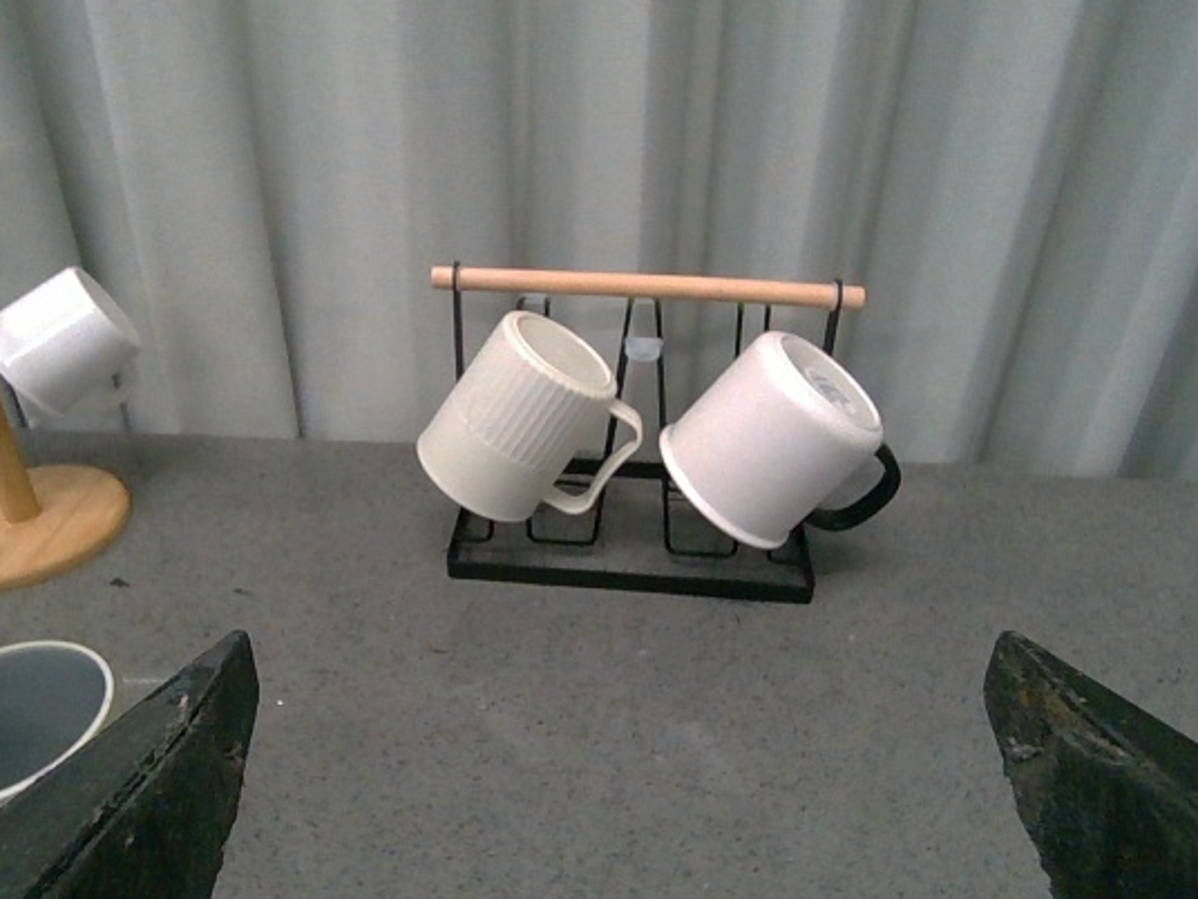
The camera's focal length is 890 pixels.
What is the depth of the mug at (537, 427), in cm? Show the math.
Real span ≈ 11.4 cm
Edges: (478, 512), (593, 350)
Apparent span = √((593 - 478)² + (512 - 350)²) = 199 px
Distance = focal length × real span / apparent span = 890 × 11.4 / 199 = 51.0 cm
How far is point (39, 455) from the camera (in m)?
0.686
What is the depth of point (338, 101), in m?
0.582
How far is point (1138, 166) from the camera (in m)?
0.576
